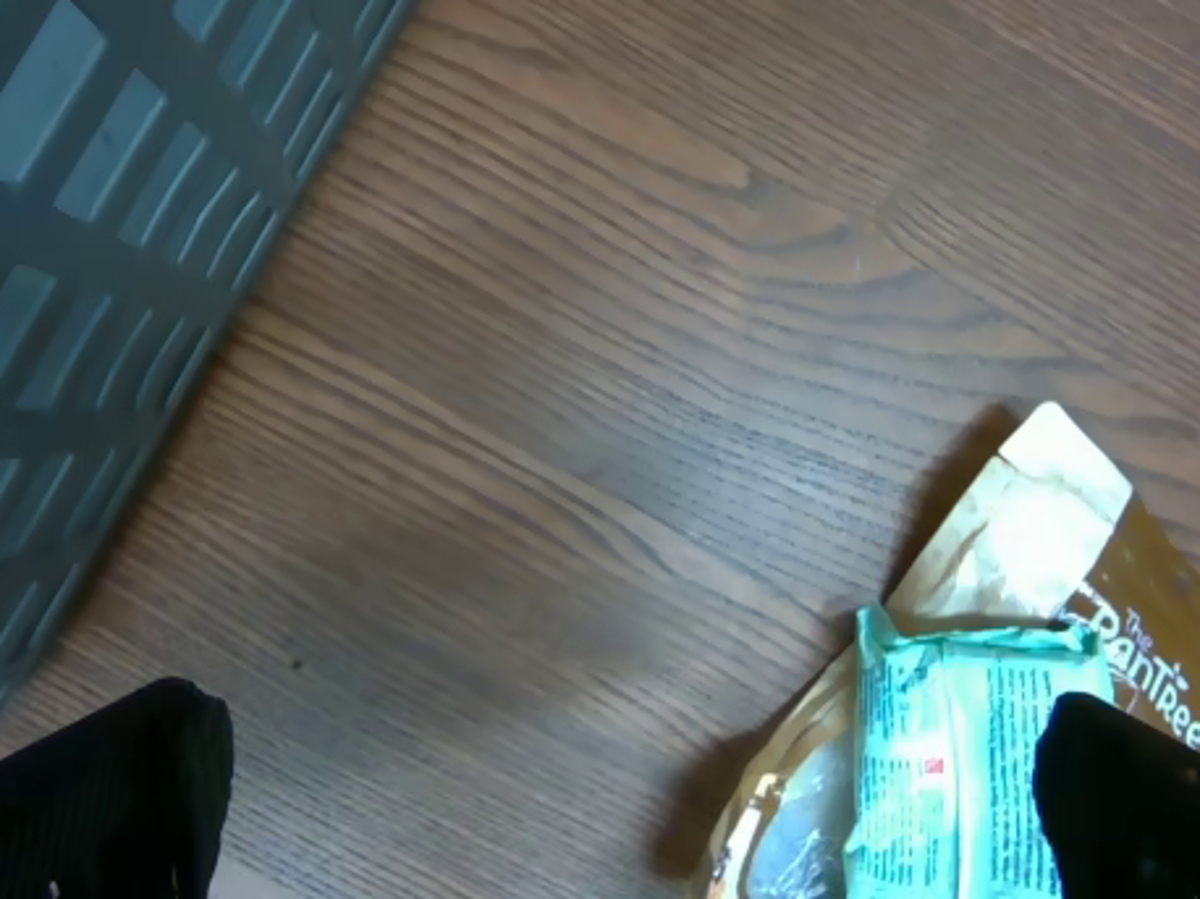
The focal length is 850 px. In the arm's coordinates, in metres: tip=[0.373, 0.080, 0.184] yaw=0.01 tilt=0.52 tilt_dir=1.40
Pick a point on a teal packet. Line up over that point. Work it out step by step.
Teal packet: at (957, 690)
Where the gripper would land: (566, 559)
Gap right in the image ≈ 0.114 m
Gap up in the image ≈ -0.035 m
Image right, in the arm's axes = (cos(yaw), sin(yaw)) = (cos(0.01), sin(0.01)) = (1.000, 0.010)
Image up, in the arm's axes = (-sin(yaw), cos(yaw)) = (-0.010, 1.000)
Move = gap right × image right + gap up × image up = 0.114 × (1.000, 0.010) + (-0.035) × (-0.010, 1.000) = (0.114, -0.034) m
Target = tip + move = (0.373, 0.080) + (0.114, -0.034) = (0.487, 0.046) m
Distance to move = √(0.114² + (-0.034)²) = 0.119 m
Lined up before moving (within 0.02 m)? 0.119 ≥ 0.02, so no
